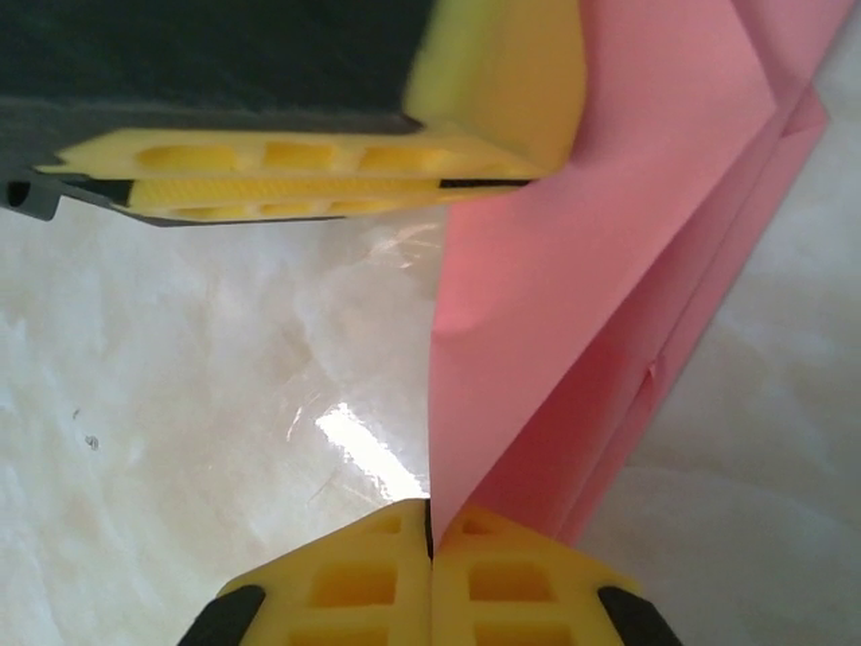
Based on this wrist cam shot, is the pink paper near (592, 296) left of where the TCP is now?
no

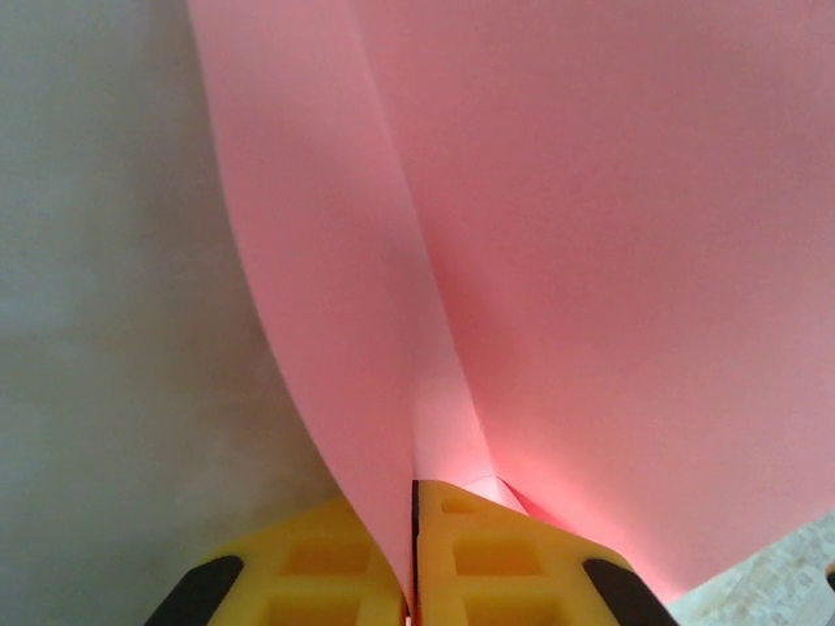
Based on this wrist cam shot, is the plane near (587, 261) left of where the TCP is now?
no

